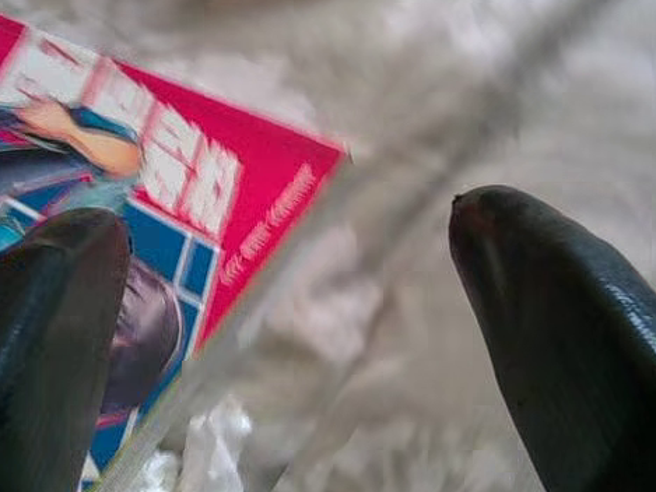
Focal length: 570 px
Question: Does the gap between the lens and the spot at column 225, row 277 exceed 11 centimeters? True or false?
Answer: true

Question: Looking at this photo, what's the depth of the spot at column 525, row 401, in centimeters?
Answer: 7.9 centimeters.

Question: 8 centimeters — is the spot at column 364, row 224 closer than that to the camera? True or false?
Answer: false

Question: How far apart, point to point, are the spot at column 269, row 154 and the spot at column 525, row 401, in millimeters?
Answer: Around 112 millimeters.

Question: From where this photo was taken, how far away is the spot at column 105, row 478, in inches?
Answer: Roughly 4.9 inches from the viewpoint.

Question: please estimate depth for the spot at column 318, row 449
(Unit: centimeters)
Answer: Approximately 14.0 centimeters.

